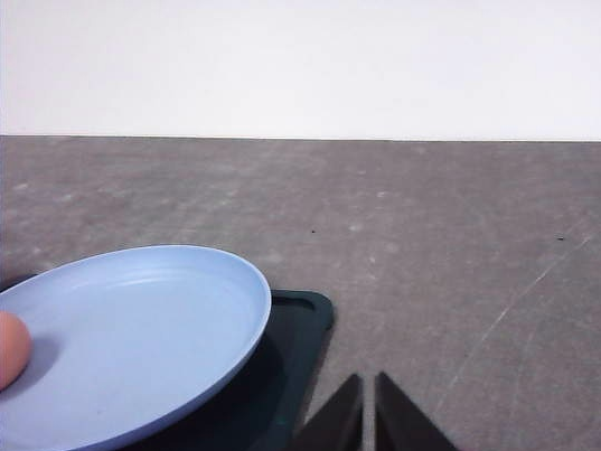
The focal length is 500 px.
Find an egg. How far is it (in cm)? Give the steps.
Location: (15, 340)
Edges: (15, 316), (15, 378)
Apparent size = 378 - 316 = 62 px
Real size ≈ 3.7 cm
Depth = focal length × real size / apparent size = 500 × 3.7 / 62 = 29.8 cm
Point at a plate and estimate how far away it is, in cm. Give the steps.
Location: (141, 330)
Edges: (26, 369), (267, 321)
Apparent size = √((267 - 26)² + (369 - 321)²) = 246 px
Real size ≈ 15.2 cm
Depth = focal length × real size / apparent size = 500 × 15.2 / 246 = 30.9 cm
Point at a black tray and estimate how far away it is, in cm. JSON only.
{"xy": [221, 444], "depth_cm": 26.2}
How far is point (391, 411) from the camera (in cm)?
10.1
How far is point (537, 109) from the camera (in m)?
0.673
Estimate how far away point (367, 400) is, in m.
0.109
